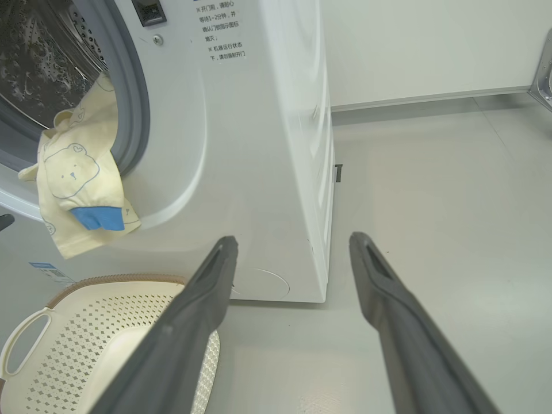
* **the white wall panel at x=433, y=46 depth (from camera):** 70.3 centimeters
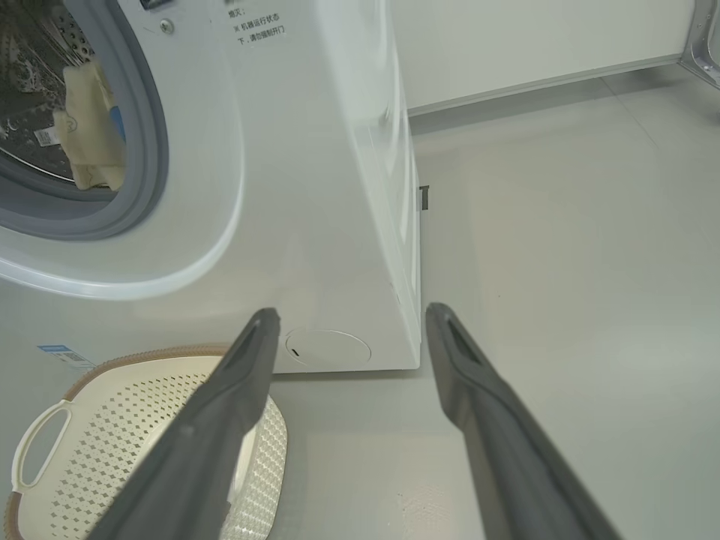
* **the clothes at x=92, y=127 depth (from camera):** 36.9 centimeters
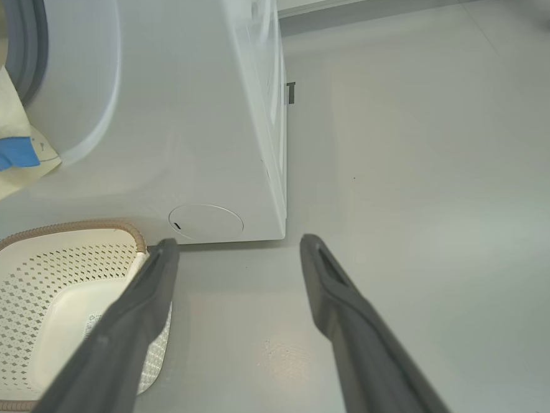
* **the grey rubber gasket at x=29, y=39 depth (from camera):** 23.0 centimeters
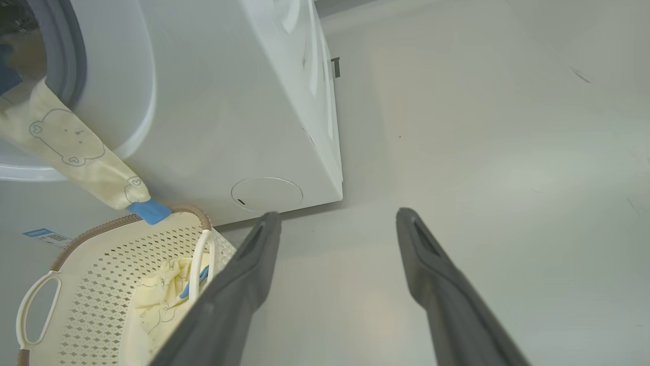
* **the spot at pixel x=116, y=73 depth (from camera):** 29.4 centimeters
